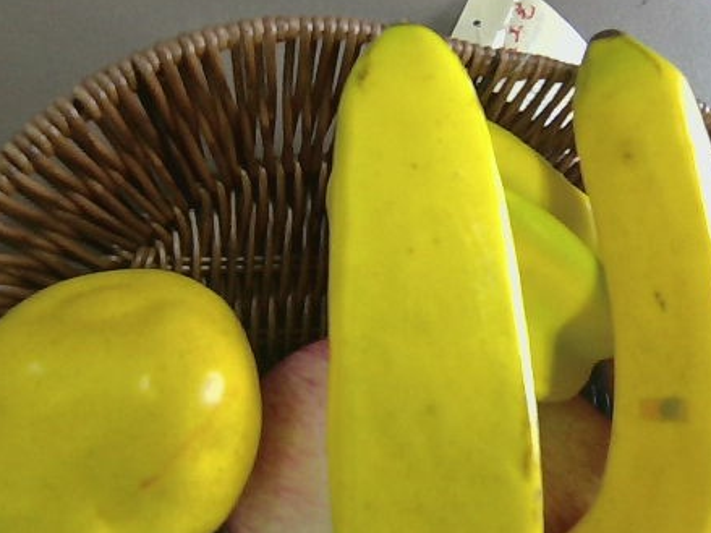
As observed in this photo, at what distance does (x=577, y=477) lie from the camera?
20.2 cm

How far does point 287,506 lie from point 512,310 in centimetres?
9.2

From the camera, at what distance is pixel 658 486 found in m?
0.17

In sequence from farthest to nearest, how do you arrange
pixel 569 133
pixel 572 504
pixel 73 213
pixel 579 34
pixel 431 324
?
pixel 579 34, pixel 569 133, pixel 73 213, pixel 572 504, pixel 431 324

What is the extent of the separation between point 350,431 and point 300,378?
0.247ft

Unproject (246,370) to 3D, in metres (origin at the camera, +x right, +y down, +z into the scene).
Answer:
(-0.027, 0.026, 0.189)

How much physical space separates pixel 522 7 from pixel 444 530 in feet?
0.70

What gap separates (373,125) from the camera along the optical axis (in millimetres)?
138

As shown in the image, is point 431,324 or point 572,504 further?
point 572,504

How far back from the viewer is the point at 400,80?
0.14 m

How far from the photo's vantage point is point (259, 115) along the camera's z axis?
23.1 cm

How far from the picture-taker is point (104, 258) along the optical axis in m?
0.23

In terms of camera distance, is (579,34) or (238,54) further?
(579,34)

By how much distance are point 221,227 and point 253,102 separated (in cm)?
4.3

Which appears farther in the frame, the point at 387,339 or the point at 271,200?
the point at 271,200

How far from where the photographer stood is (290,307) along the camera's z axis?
9.91 inches

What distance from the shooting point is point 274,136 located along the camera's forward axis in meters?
0.24

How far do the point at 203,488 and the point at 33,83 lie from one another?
6.08 inches

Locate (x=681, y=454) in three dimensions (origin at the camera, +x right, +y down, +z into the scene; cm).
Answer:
(7.3, 4.2, 16.9)

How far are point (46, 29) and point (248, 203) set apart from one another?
9.2 cm

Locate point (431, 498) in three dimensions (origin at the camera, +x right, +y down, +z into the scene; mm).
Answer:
(12, 37, 121)

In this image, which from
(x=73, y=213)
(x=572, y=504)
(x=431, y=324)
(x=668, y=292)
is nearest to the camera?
(x=431, y=324)

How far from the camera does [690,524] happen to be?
0.17m
